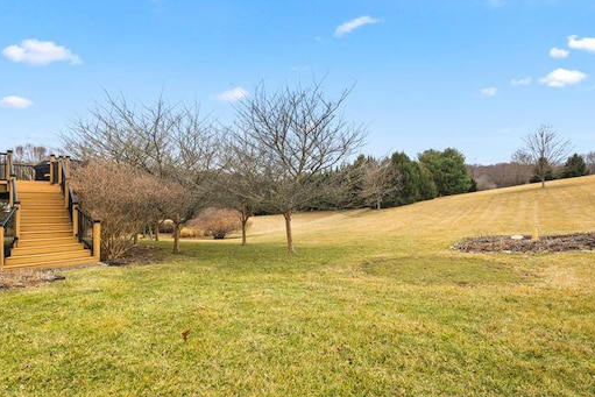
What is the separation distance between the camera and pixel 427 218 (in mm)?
26280

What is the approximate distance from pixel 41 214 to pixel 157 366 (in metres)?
10.8

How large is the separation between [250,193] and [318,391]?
29.5 feet

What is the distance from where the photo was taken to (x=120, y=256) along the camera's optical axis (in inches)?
453

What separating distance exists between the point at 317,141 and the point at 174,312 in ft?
25.5

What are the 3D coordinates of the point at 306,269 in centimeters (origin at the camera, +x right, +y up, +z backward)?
(28, -196, -956)

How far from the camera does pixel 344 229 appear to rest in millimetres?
24741

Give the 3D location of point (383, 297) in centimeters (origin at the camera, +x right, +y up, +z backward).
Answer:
(162, -185, -642)

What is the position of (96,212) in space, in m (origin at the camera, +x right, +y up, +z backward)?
(-6.37, -0.43, -11.20)

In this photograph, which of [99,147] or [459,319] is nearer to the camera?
[459,319]

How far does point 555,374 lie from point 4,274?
1049 cm

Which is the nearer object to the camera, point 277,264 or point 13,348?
point 13,348

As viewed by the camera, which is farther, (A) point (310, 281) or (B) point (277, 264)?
(B) point (277, 264)

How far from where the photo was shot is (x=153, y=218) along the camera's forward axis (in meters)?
12.1

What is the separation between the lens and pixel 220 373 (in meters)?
3.70

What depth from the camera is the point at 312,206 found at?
41.8 ft

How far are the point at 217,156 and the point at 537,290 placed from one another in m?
12.2

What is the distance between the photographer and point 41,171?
17098mm

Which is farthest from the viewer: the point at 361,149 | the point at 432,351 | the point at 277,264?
the point at 361,149

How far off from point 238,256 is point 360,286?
5.97 meters

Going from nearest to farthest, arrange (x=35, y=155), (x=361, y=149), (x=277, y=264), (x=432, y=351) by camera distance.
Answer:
1. (x=432, y=351)
2. (x=277, y=264)
3. (x=361, y=149)
4. (x=35, y=155)

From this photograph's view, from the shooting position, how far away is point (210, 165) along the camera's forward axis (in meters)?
14.9

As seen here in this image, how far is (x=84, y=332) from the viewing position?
4.72 meters
